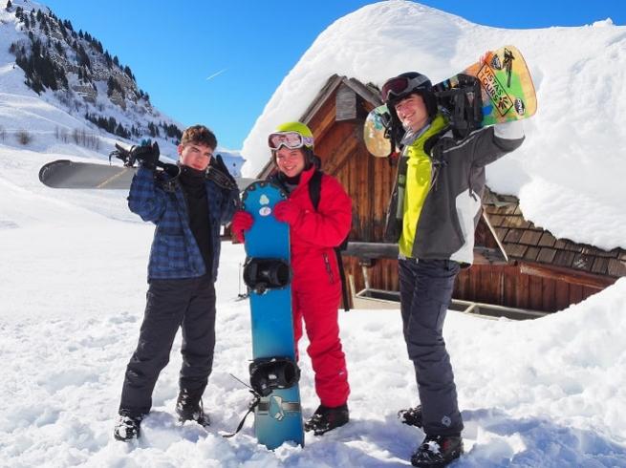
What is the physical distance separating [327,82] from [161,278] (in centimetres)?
579

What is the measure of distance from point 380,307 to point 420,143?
5333 millimetres

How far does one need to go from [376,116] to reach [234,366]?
2586 mm

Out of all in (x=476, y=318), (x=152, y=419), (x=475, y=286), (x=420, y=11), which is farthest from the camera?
(x=420, y=11)

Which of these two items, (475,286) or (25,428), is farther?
(475,286)

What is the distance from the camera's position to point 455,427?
97.3 inches

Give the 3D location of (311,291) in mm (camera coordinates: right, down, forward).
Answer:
(-13, 389, 2980)

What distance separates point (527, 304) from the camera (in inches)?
259

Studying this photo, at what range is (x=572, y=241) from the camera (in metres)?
5.45

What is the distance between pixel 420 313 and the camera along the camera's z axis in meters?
2.50

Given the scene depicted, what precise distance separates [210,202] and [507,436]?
240 cm

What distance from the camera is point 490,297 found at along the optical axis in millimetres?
6961

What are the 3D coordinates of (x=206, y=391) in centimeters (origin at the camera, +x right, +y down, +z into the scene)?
(-87, 129, 363)

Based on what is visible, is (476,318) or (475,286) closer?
(476,318)

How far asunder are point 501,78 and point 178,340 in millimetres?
4254

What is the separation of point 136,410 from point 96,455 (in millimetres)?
339

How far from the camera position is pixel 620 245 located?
514 cm

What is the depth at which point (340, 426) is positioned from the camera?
9.84ft

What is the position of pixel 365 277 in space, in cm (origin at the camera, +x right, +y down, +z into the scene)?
(100, 83, 844)

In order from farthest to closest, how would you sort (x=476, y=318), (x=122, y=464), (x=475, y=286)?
(x=475, y=286)
(x=476, y=318)
(x=122, y=464)

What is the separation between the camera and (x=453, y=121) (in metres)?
2.41

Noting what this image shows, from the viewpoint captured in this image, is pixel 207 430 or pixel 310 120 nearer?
pixel 207 430

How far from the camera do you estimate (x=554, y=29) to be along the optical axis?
7.66 meters
